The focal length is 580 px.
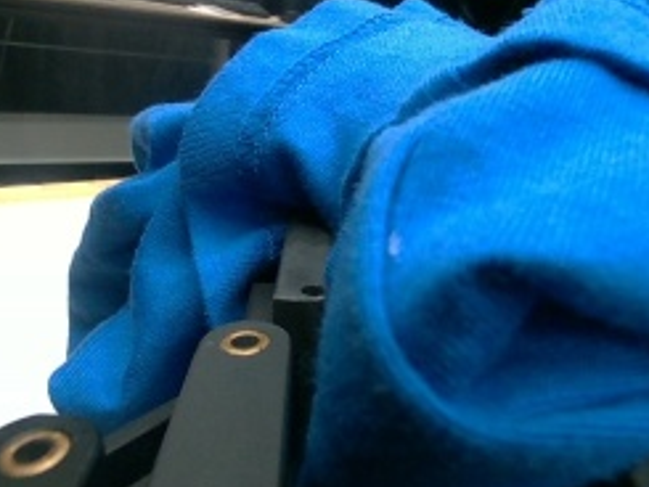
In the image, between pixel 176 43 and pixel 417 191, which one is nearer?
pixel 417 191

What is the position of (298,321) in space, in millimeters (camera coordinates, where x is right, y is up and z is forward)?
(-4, -12, 89)

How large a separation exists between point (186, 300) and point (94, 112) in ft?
6.069

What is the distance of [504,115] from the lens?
0.064 m

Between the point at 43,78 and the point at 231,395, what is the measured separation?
1.847m

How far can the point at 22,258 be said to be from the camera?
40.4 centimetres

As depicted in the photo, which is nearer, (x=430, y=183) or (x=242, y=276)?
(x=430, y=183)

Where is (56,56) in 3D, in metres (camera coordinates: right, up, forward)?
(-0.773, 0.541, 1.651)

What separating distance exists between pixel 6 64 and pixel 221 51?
24.10 inches

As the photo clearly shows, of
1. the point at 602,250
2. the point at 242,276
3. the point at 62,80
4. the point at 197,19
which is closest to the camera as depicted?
the point at 602,250

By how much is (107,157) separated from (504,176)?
182.3cm

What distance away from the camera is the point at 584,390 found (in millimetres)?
61

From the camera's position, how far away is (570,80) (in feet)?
0.210

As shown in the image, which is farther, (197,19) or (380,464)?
(197,19)

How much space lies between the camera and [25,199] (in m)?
0.496

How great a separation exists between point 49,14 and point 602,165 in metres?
1.195

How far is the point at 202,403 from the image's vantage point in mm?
69

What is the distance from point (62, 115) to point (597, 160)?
5.842 feet

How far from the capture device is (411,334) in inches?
2.39

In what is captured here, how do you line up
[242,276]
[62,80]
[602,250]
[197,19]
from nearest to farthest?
[602,250], [242,276], [197,19], [62,80]

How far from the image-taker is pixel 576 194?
0.060m

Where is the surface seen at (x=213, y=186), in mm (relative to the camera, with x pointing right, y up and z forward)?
(-20, 10, 104)

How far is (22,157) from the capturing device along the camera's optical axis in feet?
5.246
